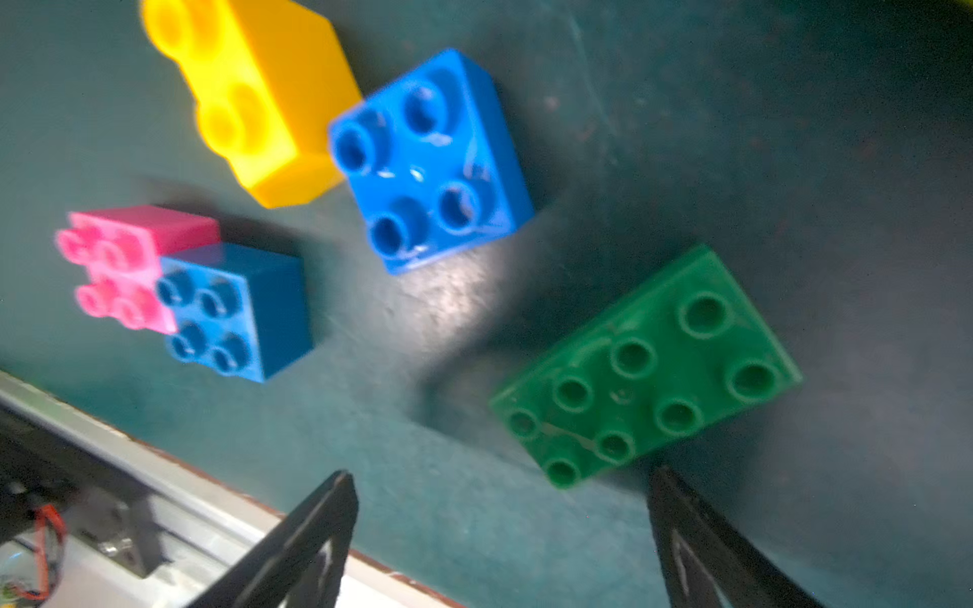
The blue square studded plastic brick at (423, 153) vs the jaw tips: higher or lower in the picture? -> higher
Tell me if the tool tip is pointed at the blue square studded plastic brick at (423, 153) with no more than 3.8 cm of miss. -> no
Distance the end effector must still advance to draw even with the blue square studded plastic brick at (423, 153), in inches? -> 0.3
